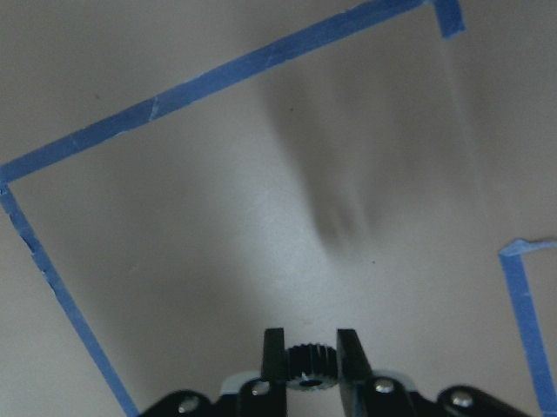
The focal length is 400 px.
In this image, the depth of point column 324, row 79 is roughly 185 millimetres.
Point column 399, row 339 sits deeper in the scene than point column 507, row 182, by 32 millimetres.
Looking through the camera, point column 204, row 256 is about 220 millimetres away.
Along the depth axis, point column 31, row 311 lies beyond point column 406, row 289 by 33 millimetres.
